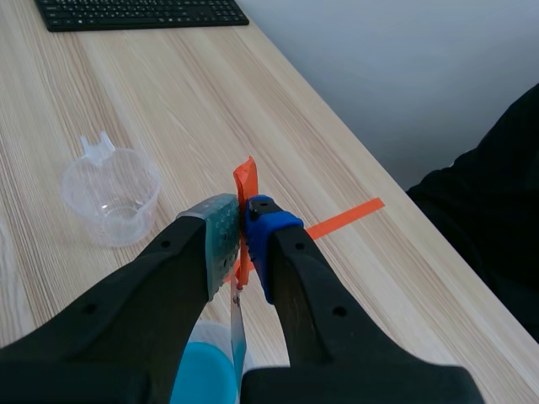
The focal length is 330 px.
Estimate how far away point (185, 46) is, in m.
0.651
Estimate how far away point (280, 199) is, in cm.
50.1
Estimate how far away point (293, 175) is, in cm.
53.6
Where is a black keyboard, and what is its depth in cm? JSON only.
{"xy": [62, 14], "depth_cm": 57.5}
